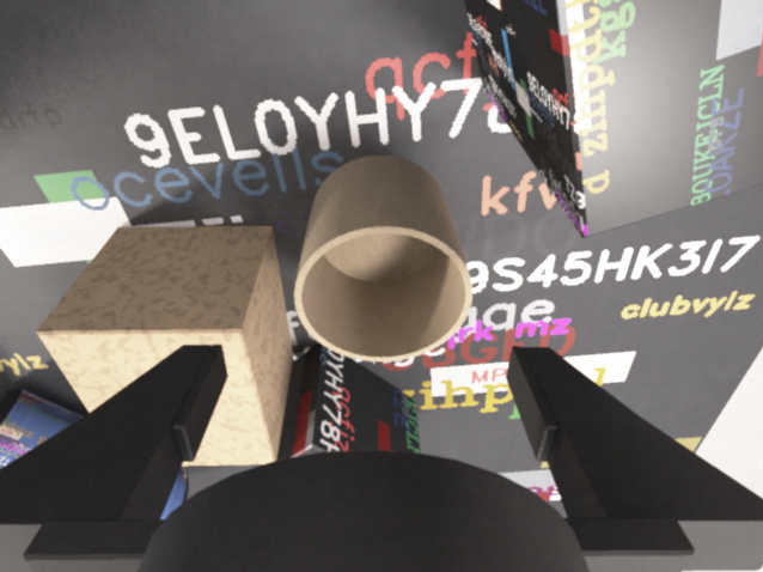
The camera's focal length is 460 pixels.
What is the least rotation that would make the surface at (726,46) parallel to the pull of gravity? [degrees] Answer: 90
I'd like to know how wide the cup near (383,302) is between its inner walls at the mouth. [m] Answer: 0.054
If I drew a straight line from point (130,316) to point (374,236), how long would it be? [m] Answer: 0.092
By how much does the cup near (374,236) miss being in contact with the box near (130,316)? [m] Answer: 0.016
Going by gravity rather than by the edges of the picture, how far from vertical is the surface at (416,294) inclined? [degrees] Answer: 1
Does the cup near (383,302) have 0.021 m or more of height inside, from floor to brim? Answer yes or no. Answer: yes
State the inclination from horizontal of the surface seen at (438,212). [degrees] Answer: 89
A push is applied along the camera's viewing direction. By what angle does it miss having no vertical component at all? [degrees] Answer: 51
